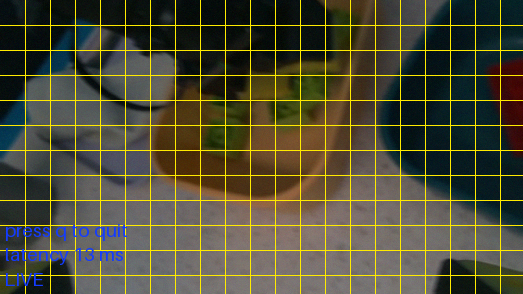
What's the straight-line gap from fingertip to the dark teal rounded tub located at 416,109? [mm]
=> 268 mm
